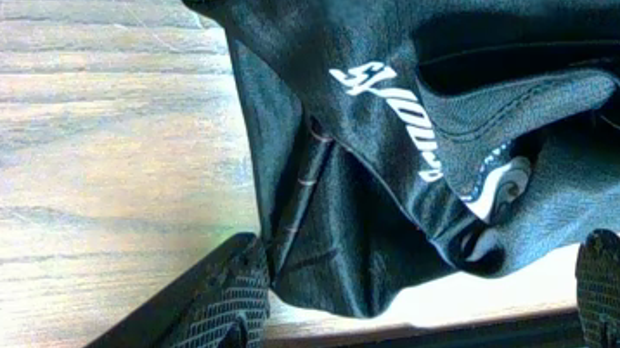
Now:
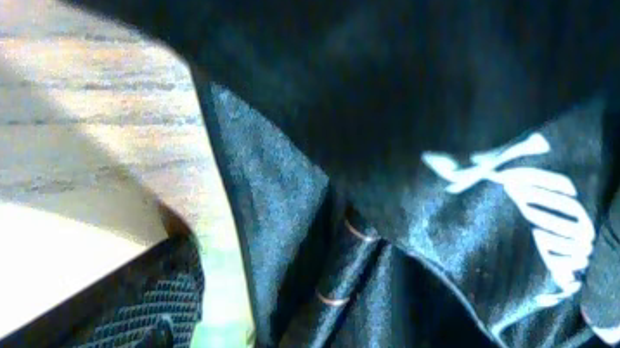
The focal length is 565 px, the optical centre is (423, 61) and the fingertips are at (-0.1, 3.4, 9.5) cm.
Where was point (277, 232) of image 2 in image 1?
[274, 146]
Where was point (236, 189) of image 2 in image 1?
[250, 108]
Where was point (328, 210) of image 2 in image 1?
[302, 130]
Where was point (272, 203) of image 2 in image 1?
[270, 124]
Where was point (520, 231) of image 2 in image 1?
[400, 128]
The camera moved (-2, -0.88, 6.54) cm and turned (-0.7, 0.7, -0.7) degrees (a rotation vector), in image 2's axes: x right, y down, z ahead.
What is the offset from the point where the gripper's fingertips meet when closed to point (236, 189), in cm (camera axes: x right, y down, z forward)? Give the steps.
In image 1: (250, 108)
Lens distortion: small
With the camera's turn undone = (250, 108) rotated by (0.7, -0.7, 0.7) degrees = (242, 99)
Disparity in y = 99 - 189 = -90 px
Pixels from centre = 99 - 61 = 38 px
Depth = (focal length * move down - pixels from centre * move ahead) / disparity = (565 * (-0.88) - 38 * 6.54) / (-90) = (-497.2 - 248.52) / (-90) = -745.72 / (-90) = 8.3 cm
Right of the camera = (x - centre x) * depth / focal length = (236 - 423) * 8.3 / 565 = -2.7 cm
Down from the camera = (y - centre y) * depth / focal length = (189 - 61) * 8.3 / 565 = 1.9 cm
From the fingertips = (right, down, depth) - fingertips = (-2.7, 1.9, 8.3) - (-0.1, 3.4, 9.5) = (-2.6, -1.5, -1.2) cm
Would closing now pinch that exact spot? no
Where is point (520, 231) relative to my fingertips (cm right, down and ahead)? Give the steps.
In image 1: (400, 128)
Lens distortion: small
With the camera's turn undone = (400, 128) rotated by (0.7, -0.7, 0.7) degrees = (392, 121)
Disparity in x = 392 - 520 = -128 px
Pixels from centre = 392 - 423 = -31 px
Depth = (focal length * move right - pixels from centre * move ahead) / disparity = (565 * (-2) - (-31) * 6.54) / (-128) = (-1130 - (-202.74)) / (-128) = -927.26 / (-128) = 7.2 cm
Right of the camera = (x - centre x) * depth / focal length = (520 - 423) * 7.2 / 565 = 1.2 cm
Down from the camera = (y - centre y) * depth / focal length = (231 - 61) * 7.2 / 565 = 2.2 cm
From the fingertips = (right, down, depth) - fingertips = (1.2, 2.2, 7.2) - (-0.1, 3.4, 9.5) = (1.3, -1.2, -2.3) cm
Would closing now pinch that exact spot? no
